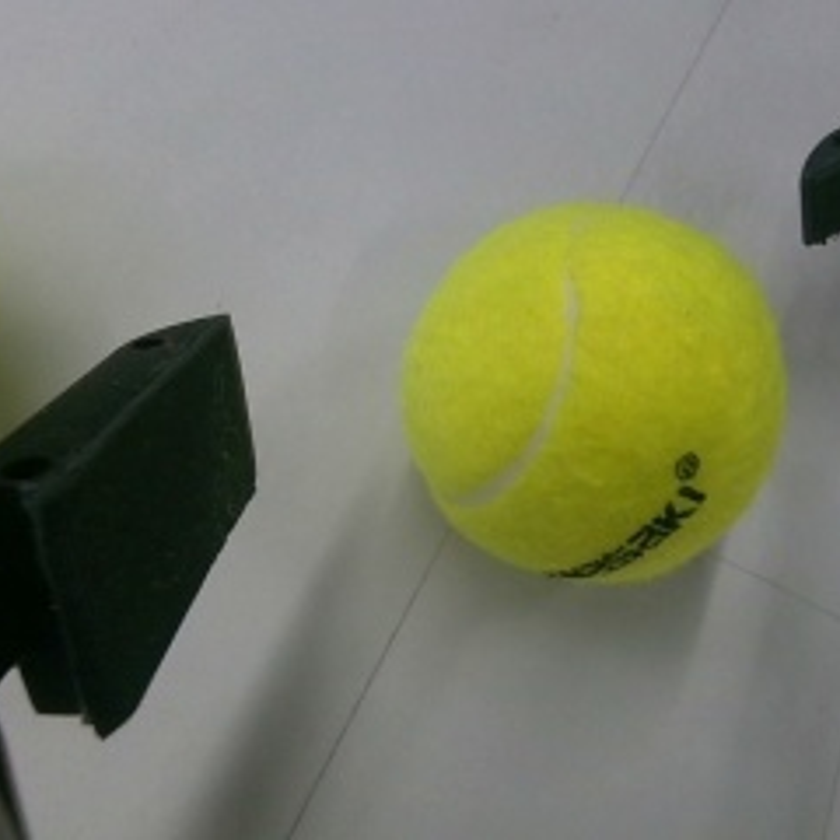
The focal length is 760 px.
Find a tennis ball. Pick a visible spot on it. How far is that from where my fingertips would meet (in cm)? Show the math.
Where the fingertips would meet: at (561, 387), depth ~ 10.8 cm
Tennis ball: at (593, 390), depth ~ 10.7 cm
Ahead = object depth - fingertip depth = 10.7 - 10.8 = -0.1 cm
Right of the fingertips ~ 0.4 cm
Down from the fingertips ~ 0.0 cm
Straight-line distance = sqrt(ahead**2 + right**2 + down**2) = sqrt((-0.1)**2 + 0.4**2 + 0.0**2) = 0.4 cm
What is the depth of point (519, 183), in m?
0.200
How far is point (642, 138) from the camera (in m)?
0.217
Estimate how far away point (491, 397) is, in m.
0.112
